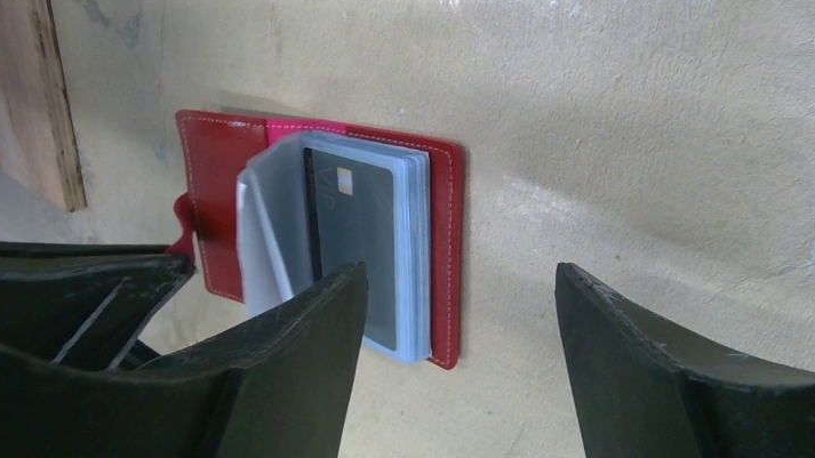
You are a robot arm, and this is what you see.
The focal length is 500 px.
(1) Which way should I slide the crop box to centre the red cover at (222,137), right or left? Return JSON.
Solution: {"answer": "left"}
(2) Which edge of the photo, right or left, is the red cover at (222,137) nearer to? Return JSON.
Solution: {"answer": "left"}
